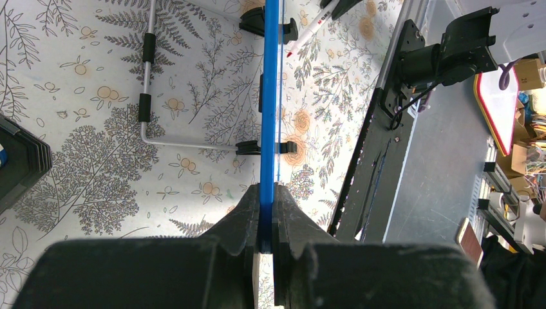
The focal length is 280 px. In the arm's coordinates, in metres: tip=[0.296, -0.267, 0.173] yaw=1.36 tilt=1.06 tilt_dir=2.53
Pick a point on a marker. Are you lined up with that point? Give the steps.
Marker: pixel (321, 19)
Going straight down, the gripper lands at: (181, 183)
Offset right in the image ≈ 0.114 m
Offset up in the image ≈ 0.171 m
Image right, in the arm's axes = (cos(yaw), sin(yaw)) = (cos(1.36), sin(1.36)) = (0.209, 0.978)
Image up, in the arm's axes = (-sin(yaw), cos(yaw)) = (-0.978, 0.209)
Move = offset right × image right + offset up × image up = 0.114 × (0.209, 0.978) + 0.171 × (-0.978, 0.209) = (-0.143, 0.147) m
Goal = tip + move = (0.296, -0.267) + (-0.143, 0.147) = (0.153, -0.120) m
Length of the move = √((-0.143)² + 0.147²) = 0.205 m
Lined up (within 0.02 m)? 0.205 ≥ 0.02, so no
